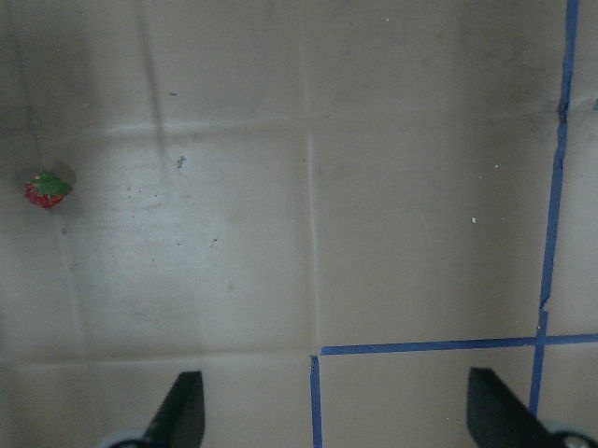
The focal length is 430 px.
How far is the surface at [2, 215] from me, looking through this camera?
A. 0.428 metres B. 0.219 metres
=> A
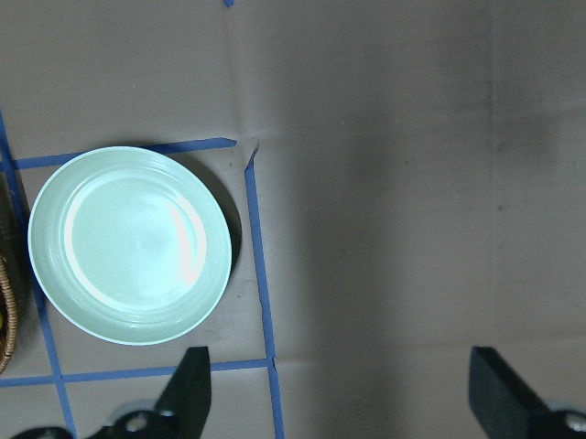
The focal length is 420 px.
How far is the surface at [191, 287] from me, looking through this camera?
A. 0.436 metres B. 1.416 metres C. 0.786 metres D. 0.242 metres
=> A
